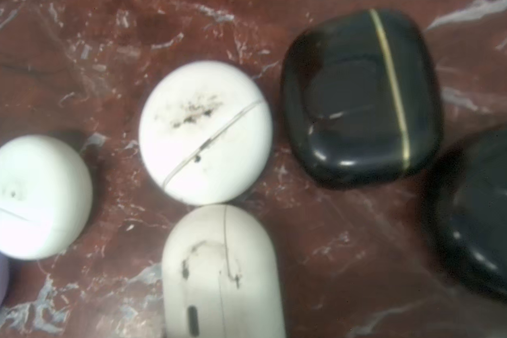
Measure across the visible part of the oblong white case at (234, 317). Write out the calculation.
Physical size ≈ 3.9 cm
Edges: (164, 323), (283, 313)
Size in the image = sqrt((283 - 164)^2 + (323 - 313)^2) = 119 px
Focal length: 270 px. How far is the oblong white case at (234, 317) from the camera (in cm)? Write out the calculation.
Depth = focal length * physical size / size in the image = 270 * 3.9 / 119 = 8.8 cm
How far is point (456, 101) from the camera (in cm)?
9.5
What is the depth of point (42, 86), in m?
0.14
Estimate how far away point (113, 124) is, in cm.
12.6
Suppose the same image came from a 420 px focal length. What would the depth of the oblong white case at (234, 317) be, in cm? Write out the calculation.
Depth = focal length * physical size / size in the image = 420 * 3.9 / 119 = 13.8 cm
